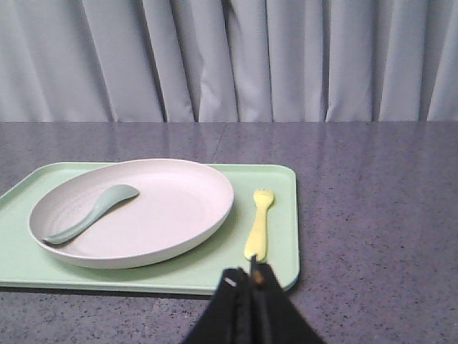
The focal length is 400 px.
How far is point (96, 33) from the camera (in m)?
0.751
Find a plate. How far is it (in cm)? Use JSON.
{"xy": [183, 202], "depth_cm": 50.7}
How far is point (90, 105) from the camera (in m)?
0.824
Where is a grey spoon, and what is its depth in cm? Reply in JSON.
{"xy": [118, 192], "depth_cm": 50.0}
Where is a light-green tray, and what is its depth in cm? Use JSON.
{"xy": [15, 261], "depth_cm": 41.0}
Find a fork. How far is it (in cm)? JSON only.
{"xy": [263, 196], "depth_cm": 50.2}
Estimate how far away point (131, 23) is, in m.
0.739
